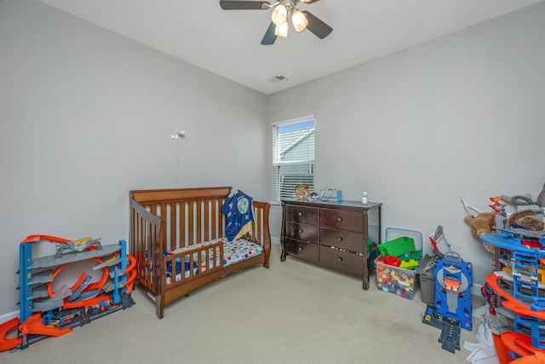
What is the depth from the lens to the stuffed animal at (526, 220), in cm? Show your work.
Edge pixels: (507, 218), (544, 226)
True size across the view ~ 29.0 cm
Apparent size = sqrt((544 - 507)**2 + (226 - 218)**2) = 38 px
Focal length ~ 230 px
Depth = focal length * true size / apparent size = 230 * 29.0 / 38 = 175.5 cm
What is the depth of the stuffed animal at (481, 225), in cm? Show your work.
Edge pixels: (464, 221), (495, 221)
True size across the view ~ 28.8 cm
Apparent size = 495 - 464 = 31 px
Depth = focal length * true size / apparent size = 230 * 28.8 / 31 = 213.7 cm
